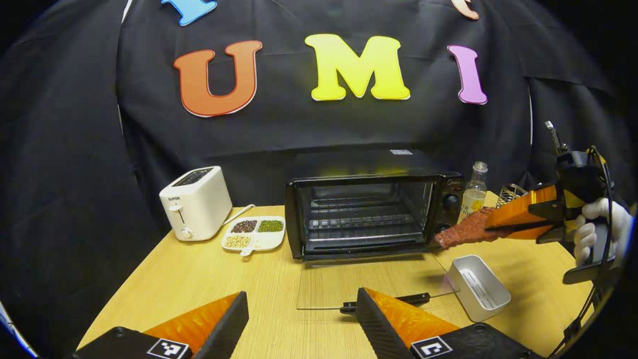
Q: Seen from the camera, which is farther off, point (428, 58) or point (375, 254)?
A: Point (428, 58).
Q: Which is closest to the camera between point (403, 316) and point (249, 124)?
A: Point (403, 316).
Q: 40 inches — is point (245, 41) closer than that to the camera?
A: Yes.
Q: In this picture, how far from the camera is point (470, 199)?
A: 18.4 inches.
